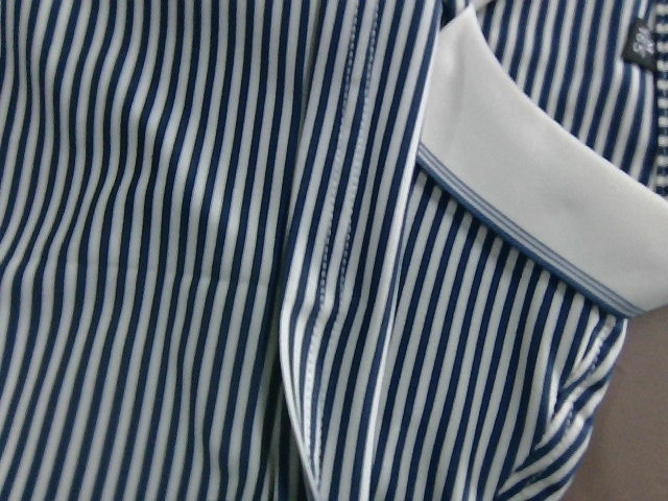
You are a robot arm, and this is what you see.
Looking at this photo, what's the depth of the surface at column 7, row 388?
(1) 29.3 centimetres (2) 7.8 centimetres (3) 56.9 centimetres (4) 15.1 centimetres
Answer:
(4)
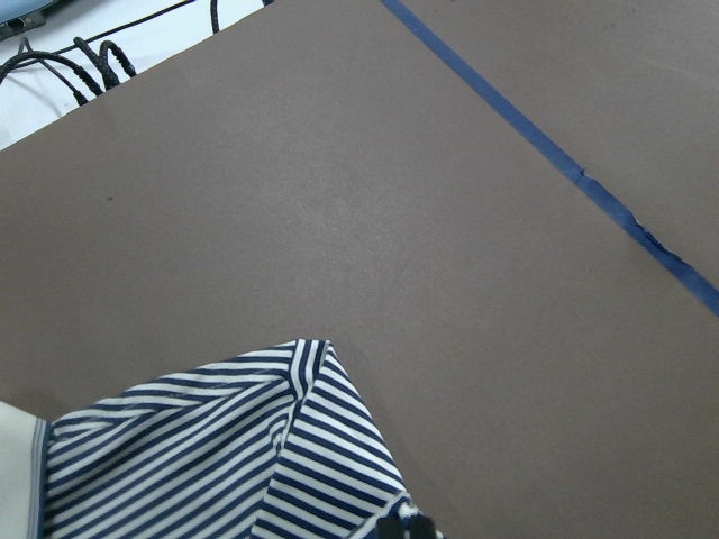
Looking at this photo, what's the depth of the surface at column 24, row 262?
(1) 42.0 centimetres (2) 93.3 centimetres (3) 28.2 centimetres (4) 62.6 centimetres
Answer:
(3)
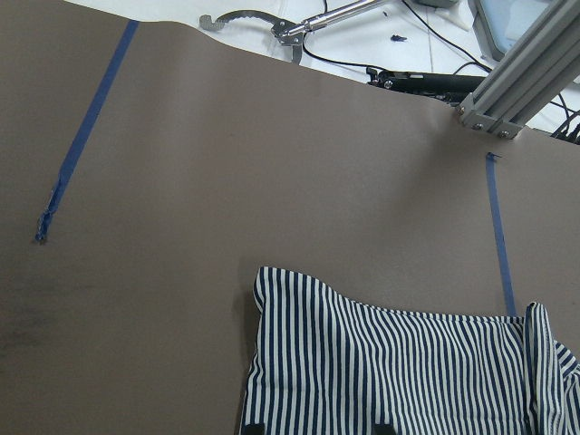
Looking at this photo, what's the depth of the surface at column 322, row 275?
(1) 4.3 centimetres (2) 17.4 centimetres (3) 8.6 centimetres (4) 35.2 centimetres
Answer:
(4)
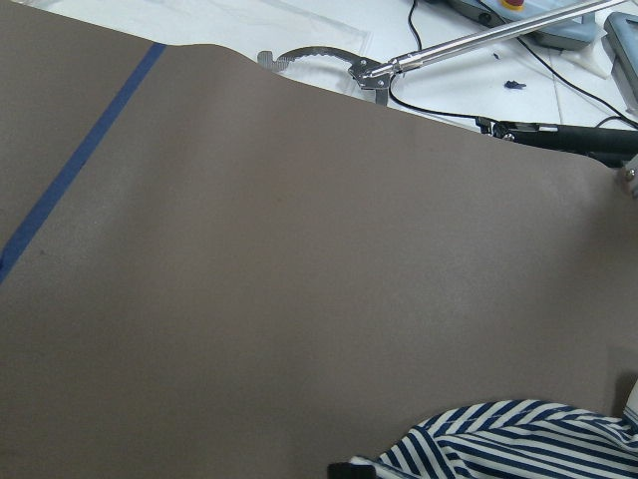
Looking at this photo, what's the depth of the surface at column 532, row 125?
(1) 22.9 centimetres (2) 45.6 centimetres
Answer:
(2)
